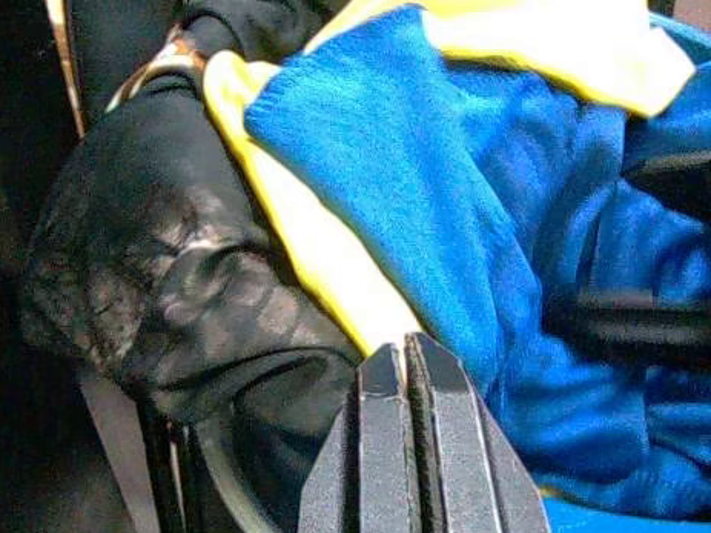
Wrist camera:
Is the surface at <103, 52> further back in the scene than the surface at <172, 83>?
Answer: Yes.
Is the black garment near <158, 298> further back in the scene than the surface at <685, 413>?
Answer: No.
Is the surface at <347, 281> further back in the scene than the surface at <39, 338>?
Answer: No.
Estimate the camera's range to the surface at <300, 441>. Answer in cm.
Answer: 15.1 cm.
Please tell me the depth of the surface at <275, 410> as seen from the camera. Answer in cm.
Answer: 14.8 cm.
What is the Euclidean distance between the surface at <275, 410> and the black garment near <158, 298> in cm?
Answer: 4.1 cm.
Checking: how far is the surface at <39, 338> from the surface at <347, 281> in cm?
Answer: 14.4 cm.
